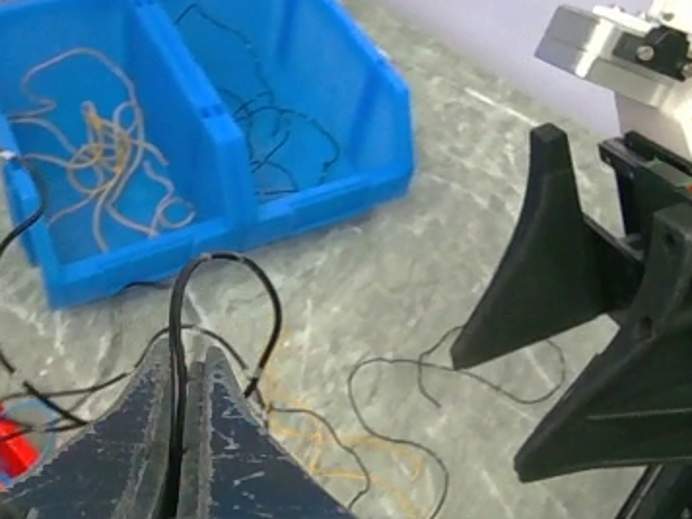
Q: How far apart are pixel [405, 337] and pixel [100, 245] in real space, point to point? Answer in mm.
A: 248 mm
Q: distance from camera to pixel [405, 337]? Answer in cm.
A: 65.7 cm
